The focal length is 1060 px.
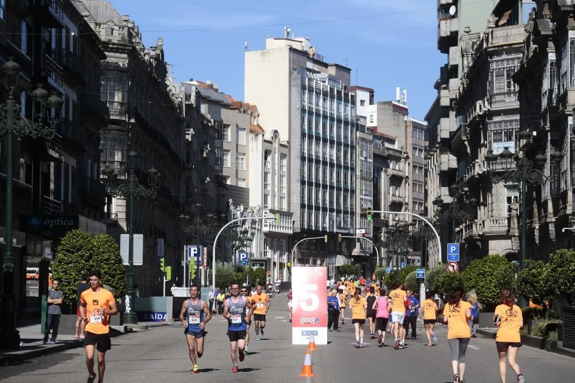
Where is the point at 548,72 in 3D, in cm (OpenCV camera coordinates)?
(1182, -538, 4803)

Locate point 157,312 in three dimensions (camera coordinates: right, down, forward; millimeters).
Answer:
(-5649, 5286, 46281)

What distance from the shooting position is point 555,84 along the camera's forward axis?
47.4 meters

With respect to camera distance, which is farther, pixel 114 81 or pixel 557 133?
pixel 114 81

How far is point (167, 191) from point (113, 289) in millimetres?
45300

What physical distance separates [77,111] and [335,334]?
20.1m

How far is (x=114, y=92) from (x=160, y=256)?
11.1 meters

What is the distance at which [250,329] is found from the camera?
39.6 metres

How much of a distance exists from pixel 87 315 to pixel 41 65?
94.4ft

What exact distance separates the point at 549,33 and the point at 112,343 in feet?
88.8

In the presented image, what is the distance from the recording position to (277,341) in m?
31.5

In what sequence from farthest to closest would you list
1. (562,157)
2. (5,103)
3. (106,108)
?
(106,108) > (562,157) > (5,103)

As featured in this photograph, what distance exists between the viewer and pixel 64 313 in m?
35.1

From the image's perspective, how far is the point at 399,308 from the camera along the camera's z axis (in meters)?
28.8

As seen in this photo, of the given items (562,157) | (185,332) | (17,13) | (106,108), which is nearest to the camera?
(185,332)

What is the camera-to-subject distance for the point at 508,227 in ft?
203

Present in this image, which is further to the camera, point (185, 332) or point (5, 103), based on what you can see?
point (5, 103)

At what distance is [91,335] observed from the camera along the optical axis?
15.6 meters

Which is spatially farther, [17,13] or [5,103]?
[17,13]

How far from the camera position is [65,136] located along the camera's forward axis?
44656mm

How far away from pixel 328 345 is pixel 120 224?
35.9 metres

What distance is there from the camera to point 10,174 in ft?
83.7

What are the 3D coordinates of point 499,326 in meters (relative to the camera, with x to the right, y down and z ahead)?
(3.39, 2.16, 16.97)
